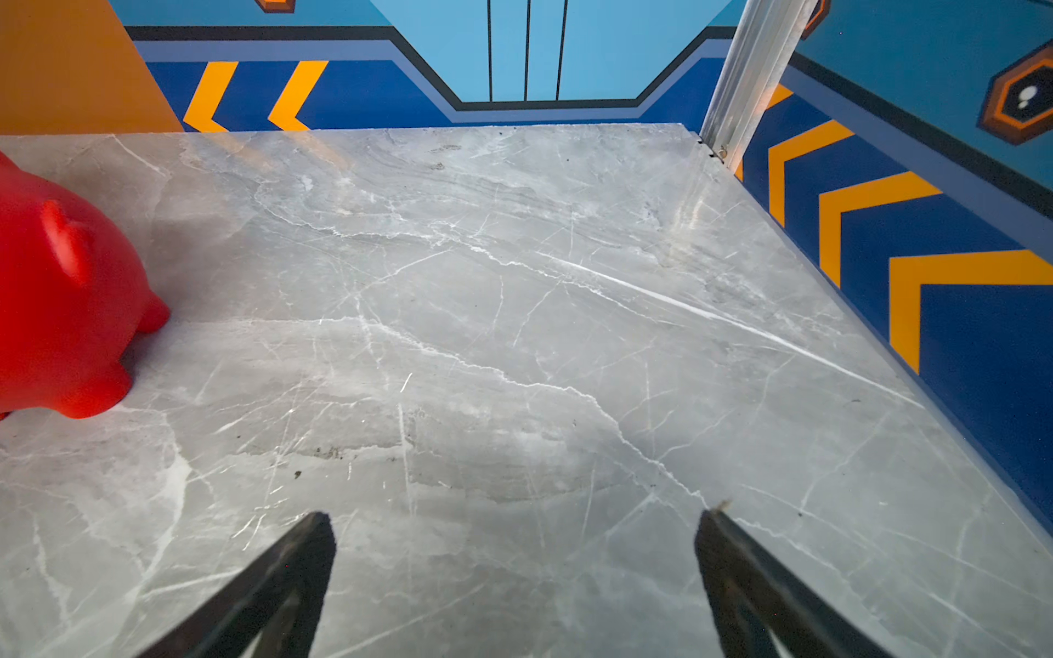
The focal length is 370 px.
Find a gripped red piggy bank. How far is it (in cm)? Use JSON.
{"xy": [78, 300], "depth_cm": 15.9}
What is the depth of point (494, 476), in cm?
17.1
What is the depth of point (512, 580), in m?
0.15
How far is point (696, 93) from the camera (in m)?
0.42
